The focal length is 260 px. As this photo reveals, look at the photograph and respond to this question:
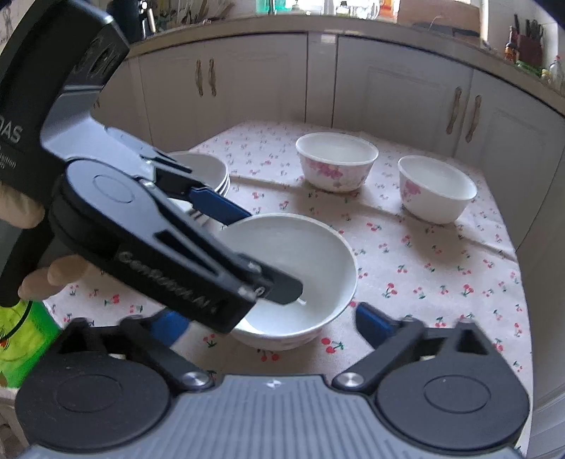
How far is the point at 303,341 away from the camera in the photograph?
0.460 ft

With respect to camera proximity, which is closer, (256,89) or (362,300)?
(362,300)

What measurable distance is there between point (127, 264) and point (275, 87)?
32.14 inches

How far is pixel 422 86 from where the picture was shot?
1.750 ft

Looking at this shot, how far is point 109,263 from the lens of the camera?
2.89 inches

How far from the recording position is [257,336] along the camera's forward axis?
0.124 m

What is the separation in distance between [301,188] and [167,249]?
0.274 metres

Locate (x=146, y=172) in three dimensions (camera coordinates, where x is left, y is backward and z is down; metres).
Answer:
(0.066, -0.123, -0.037)

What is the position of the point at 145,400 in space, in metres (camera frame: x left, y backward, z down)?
(0.029, -0.046, 0.035)

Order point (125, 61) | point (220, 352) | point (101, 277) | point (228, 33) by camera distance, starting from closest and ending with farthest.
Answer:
point (220, 352), point (101, 277), point (228, 33), point (125, 61)

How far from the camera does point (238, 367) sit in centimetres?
17.2

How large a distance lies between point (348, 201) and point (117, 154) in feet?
0.863

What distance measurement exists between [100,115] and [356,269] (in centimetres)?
162.7

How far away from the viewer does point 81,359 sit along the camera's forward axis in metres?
0.054

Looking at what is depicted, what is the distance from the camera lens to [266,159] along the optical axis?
42.4 cm

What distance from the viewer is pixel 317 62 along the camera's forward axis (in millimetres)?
621

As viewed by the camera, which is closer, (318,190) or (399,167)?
(399,167)

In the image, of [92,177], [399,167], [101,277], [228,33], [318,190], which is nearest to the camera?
[92,177]

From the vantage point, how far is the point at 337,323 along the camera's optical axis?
0.189 m

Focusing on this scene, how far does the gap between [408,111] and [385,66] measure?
0.142 meters

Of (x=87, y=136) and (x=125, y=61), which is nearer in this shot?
(x=87, y=136)

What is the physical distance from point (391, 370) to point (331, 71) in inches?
30.64

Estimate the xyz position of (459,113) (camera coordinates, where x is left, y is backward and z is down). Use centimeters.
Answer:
(-50.8, -52.3, -35.3)
